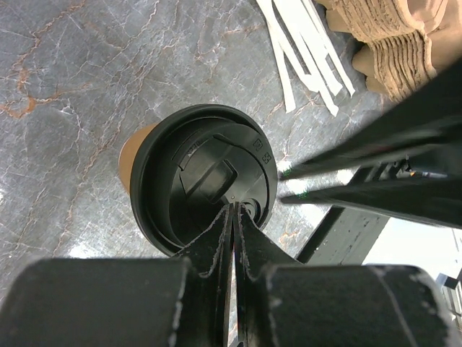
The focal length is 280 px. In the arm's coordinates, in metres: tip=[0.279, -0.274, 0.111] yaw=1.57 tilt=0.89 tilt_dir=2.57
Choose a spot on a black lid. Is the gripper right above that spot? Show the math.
Black lid: pixel (206, 184)
Going straight down, the gripper lands at: (162, 180)
Offset right in the picture ~ -0.015 m (measured parallel to the ground, though from here the point appears right of the landing spot)
Offset up in the picture ~ 0.015 m
Picture right, in the arm's axes = (cos(yaw), sin(yaw)) = (cos(1.57), sin(1.57)) = (0.001, 1.000)
Picture up, in the arm's axes = (-sin(yaw), cos(yaw)) = (-1.000, 0.001)
Move = offset right * picture right + offset up * picture up = -0.015 * (0.001, 1.000) + 0.015 * (-1.000, 0.001) = (-0.015, -0.015) m
New position = tip + move = (0.279, -0.274) + (-0.015, -0.015) = (0.264, -0.289) m
Length of the move = sqrt((-0.015)**2 + (-0.015)**2) = 0.021 m
Lined up (within 0.02 m)? 0.021 >= 0.02, so no
